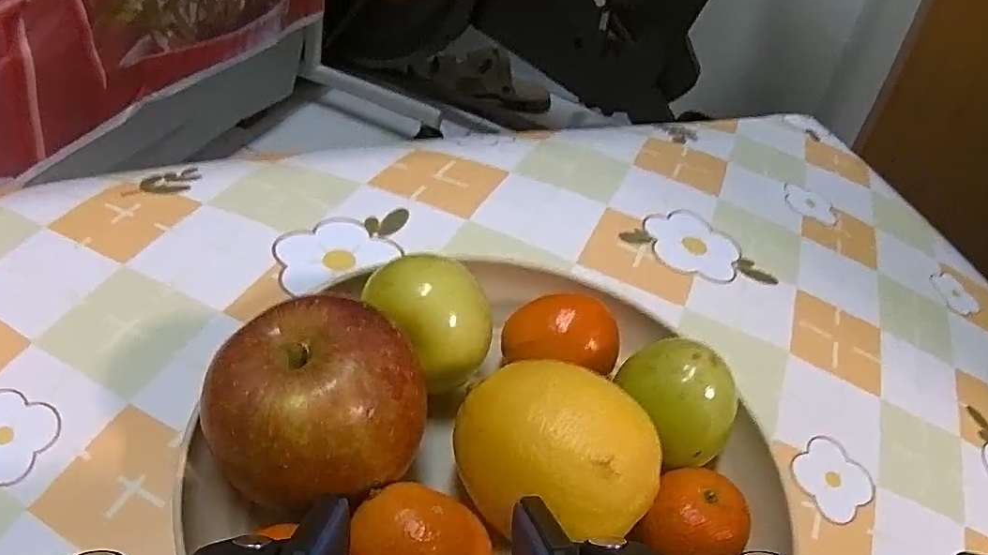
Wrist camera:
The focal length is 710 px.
Relative to the red apple, is steering to the right a move away from or toward it?
A) toward
B) away from
-> B)
If I push the plate near (x=208, y=509) from its right side, will it move toward the centre or away from the centre of the photo?
A) away from the centre
B) toward the centre
-> A)
